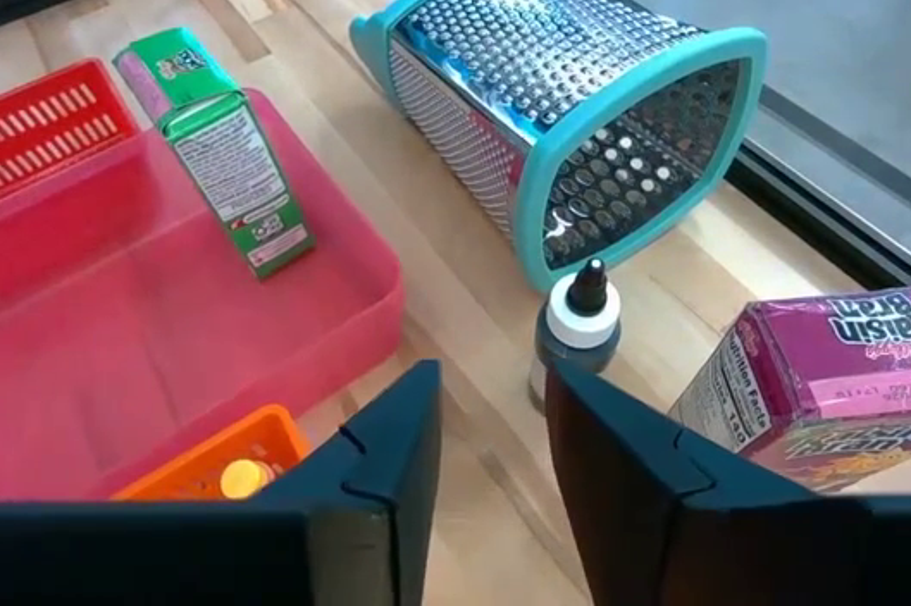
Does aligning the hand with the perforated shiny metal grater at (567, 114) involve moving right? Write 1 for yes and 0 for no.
1
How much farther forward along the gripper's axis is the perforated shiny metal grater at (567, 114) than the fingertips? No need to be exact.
0.15 meters
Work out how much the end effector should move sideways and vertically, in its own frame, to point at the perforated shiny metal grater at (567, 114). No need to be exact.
0.04 meters to the right / 0.04 meters up
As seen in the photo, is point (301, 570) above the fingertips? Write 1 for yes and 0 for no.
0
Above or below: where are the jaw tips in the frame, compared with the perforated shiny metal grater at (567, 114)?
below
